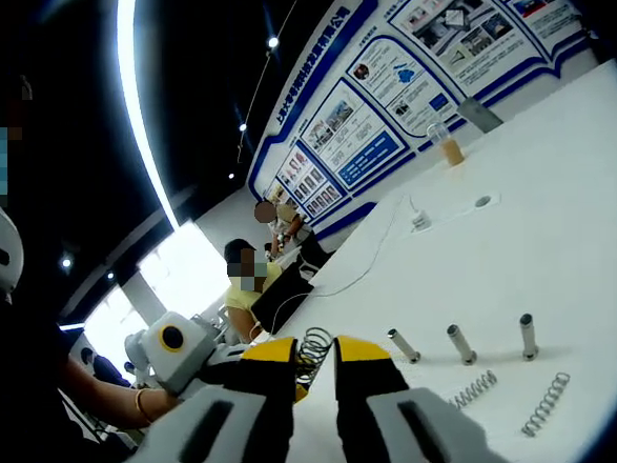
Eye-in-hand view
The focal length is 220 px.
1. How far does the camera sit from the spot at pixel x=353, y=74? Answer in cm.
around 185.9 cm
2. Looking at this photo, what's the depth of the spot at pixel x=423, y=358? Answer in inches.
around 8.1 in
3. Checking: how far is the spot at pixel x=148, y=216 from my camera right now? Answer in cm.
around 347.8 cm
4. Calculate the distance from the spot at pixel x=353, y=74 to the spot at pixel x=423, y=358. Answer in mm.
around 2468 mm
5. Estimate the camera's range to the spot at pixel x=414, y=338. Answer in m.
around 0.245 m
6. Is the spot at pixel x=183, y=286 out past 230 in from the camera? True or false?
false
